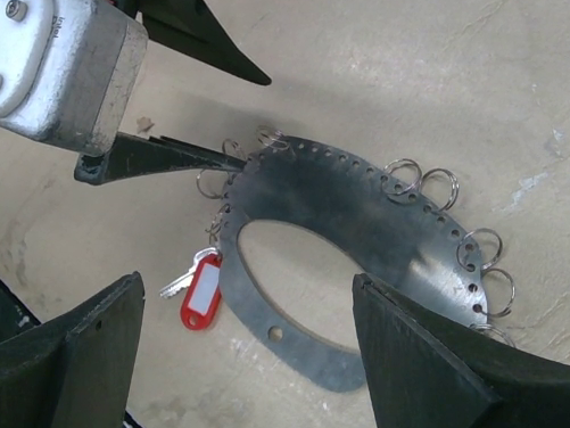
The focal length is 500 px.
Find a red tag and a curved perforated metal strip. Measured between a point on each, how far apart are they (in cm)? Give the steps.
Red tag: pixel (200, 304), depth ~ 31.0 cm
Curved perforated metal strip: pixel (307, 184), depth ~ 29.8 cm
Gap in the image plane ~ 10.0 cm
Depth gap = 31.0 - 29.8 = 1.2 cm
Distance = sqrt(gap in the image plane**2 + depth gap**2) = sqrt(10.0**2 + 1.2**2) = 10.1 cm
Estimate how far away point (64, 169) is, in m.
0.41
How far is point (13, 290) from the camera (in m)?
0.41
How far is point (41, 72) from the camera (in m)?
0.13
